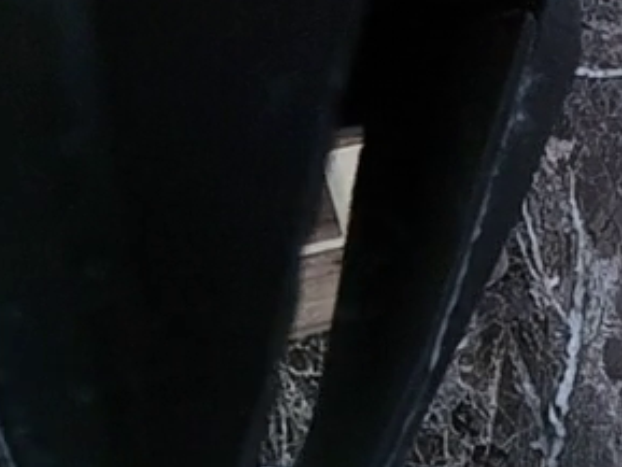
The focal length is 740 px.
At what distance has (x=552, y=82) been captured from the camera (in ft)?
0.20

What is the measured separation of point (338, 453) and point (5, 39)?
1.98 inches

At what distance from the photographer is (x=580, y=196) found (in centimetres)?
28.1

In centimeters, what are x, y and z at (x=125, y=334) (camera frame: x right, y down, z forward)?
(-0.9, 0.5, 3.4)

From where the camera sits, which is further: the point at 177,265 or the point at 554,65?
the point at 554,65

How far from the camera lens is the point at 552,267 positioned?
27.2cm

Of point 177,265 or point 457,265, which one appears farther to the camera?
point 457,265

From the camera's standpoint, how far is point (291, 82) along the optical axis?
0.03 m

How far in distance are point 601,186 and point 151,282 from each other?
0.28 m

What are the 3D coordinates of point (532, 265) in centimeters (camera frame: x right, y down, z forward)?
(8.4, 1.1, 27.1)

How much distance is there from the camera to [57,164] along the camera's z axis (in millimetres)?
29

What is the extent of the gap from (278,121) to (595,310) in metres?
0.26

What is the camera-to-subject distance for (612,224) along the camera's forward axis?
279 millimetres

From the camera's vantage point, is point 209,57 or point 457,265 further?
point 457,265

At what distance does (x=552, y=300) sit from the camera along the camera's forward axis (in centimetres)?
26.8

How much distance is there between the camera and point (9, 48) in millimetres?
28

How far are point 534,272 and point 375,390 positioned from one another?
22.1cm

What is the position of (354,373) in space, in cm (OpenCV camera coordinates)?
(0.4, 1.2, 6.5)

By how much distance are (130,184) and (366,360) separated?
0.123 ft

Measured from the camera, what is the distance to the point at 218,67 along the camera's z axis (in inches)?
1.24
